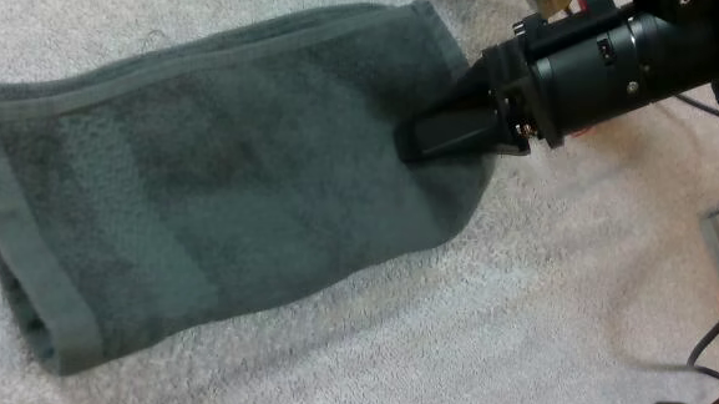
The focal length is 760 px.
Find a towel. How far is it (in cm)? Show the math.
Pixel: (216, 177)
Edges: (200, 41), (263, 308)
Apparent size = √((263 - 200)² + (308 - 41)²) = 274 px
True size ≈ 14.9 cm
Distance from the camera = focal length · true size / apparent size = 760 · 14.9 / 274 = 41.3 cm
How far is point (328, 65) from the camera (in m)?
0.45
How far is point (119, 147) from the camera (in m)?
0.37
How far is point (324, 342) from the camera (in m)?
0.40
